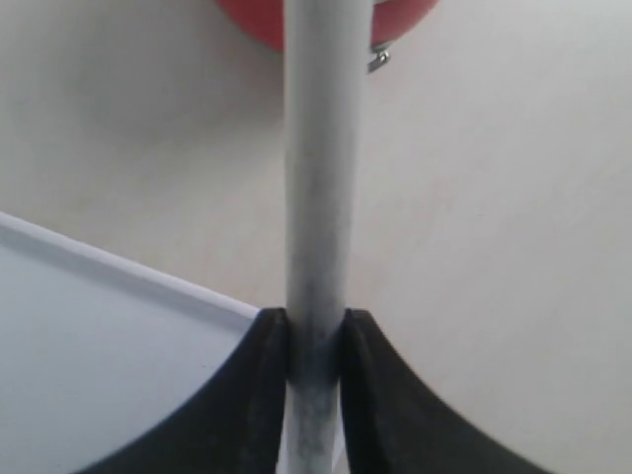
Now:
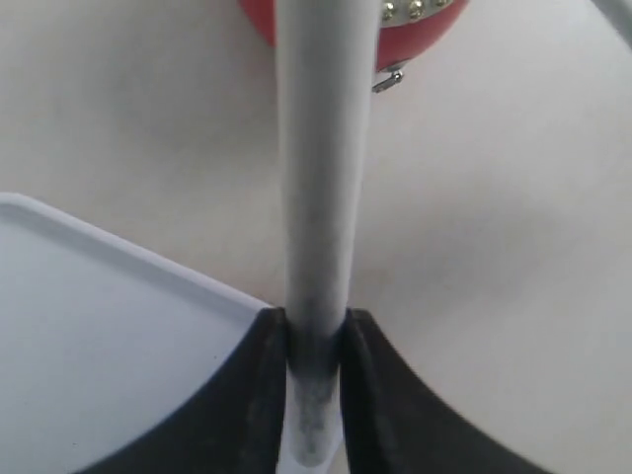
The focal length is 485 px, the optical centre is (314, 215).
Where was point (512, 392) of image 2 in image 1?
[523, 385]
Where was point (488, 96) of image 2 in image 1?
[487, 71]
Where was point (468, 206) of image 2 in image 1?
[470, 193]
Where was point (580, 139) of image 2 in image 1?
[588, 112]
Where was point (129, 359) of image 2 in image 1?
[117, 376]
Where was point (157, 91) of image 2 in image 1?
[125, 87]
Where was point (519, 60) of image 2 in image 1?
[520, 29]
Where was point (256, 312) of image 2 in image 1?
[248, 319]
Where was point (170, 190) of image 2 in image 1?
[147, 194]
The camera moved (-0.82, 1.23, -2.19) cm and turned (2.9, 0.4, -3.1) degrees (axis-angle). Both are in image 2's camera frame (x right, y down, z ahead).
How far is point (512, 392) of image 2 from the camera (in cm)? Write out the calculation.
Match in image 1: (523, 385)
Lens distortion: small
Corrected for the turn = (523, 385) rotated by (-2.9, -0.4, 3.1) degrees = (513, 424)
Disparity in y = 424 - 392 = 32 px
Pixels from centre = 424 - 215 = 209 px
Depth = (focal length * move down - pixels from centre * move ahead) / disparity = (485 * 1.23 - 209 * (-2.19)) / 32 = (596.55 - (-457.71)) / 32 = 1054.26 / 32 = 32.9 cm
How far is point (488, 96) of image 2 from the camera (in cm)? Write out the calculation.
Match in image 1: (487, 71)
Lens distortion: small
Corrected for the turn = (487, 71) rotated by (-2.9, -0.4, 3.1) degrees = (488, 107)
Disparity in y = 107 - 96 = 11 px
Pixels from centre = 107 - 215 = -108 px
Depth = (focal length * move down - pixels from centre * move ahead) / disparity = (485 * 1.23 - (-108) * (-2.19)) / 11 = (596.55 - 236.52) / 11 = 360.03 / 11 = 32.7 cm
